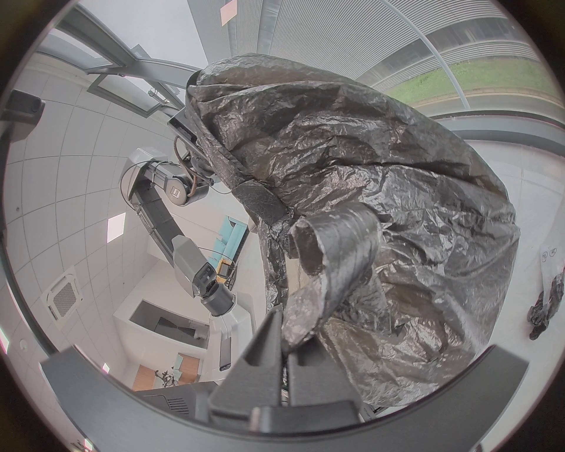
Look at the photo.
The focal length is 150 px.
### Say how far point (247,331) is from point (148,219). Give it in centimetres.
36.7

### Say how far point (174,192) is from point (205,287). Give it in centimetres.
26.1

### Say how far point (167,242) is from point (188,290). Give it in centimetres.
13.9

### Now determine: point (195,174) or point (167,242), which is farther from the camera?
point (167,242)

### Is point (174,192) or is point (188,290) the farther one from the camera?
point (188,290)

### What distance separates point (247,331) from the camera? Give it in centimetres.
31.7

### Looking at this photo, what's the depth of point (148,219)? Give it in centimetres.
30.3

